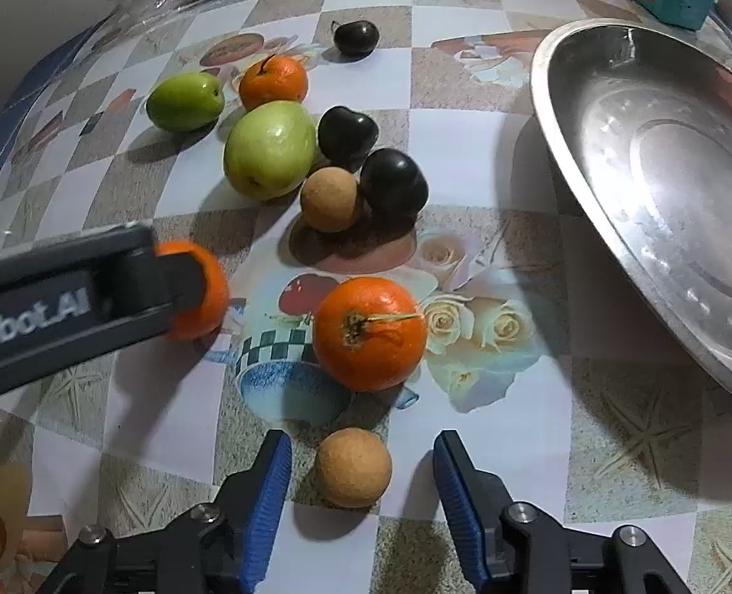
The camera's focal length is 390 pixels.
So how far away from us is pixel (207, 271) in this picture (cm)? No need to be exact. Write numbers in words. thirteen centimetres
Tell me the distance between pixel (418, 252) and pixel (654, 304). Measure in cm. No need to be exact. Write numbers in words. nine centimetres
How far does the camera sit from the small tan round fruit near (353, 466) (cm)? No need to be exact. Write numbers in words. eleven centimetres
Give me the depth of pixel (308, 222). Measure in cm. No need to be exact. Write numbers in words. fifteen centimetres
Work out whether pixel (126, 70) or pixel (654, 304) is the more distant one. pixel (126, 70)
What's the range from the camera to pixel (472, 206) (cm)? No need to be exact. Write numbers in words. sixteen centimetres
